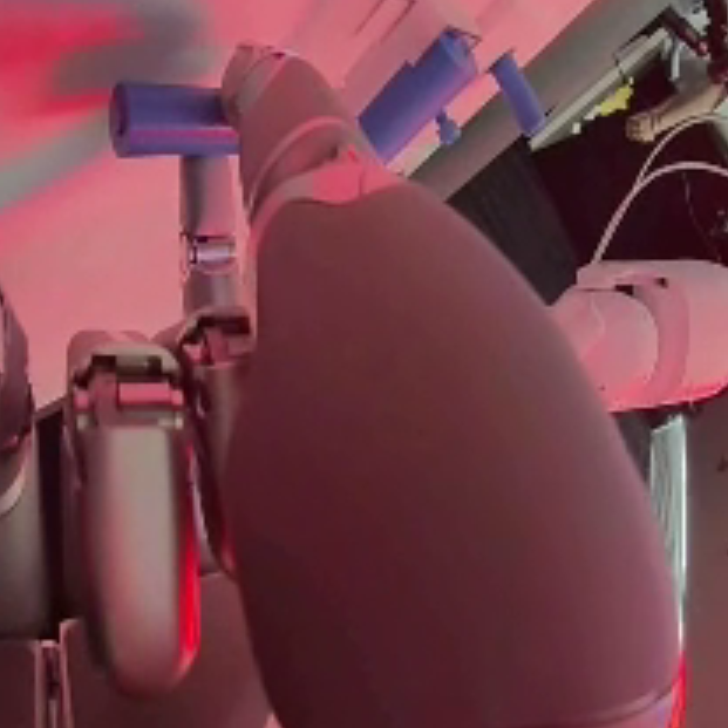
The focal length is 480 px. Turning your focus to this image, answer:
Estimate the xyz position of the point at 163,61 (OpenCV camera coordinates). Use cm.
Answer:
(-5.2, -6.3, 10.5)

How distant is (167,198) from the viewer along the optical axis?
172mm

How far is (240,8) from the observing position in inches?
4.23

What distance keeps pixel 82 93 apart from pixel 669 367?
0.462m

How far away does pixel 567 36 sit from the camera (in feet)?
1.177

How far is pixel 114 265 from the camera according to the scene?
18.9cm

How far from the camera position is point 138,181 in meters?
0.146

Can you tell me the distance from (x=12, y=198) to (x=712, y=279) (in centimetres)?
53.6

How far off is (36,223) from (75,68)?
0.057 m

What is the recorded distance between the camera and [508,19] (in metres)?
0.211

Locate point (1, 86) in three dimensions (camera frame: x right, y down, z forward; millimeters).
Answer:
(-78, -47, 75)

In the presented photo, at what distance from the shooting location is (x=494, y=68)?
0.840ft

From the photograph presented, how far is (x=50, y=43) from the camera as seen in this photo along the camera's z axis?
0.076 meters

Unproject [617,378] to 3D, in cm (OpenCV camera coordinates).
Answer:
(21.2, 1.4, 37.1)

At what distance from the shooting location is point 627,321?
1.216 feet
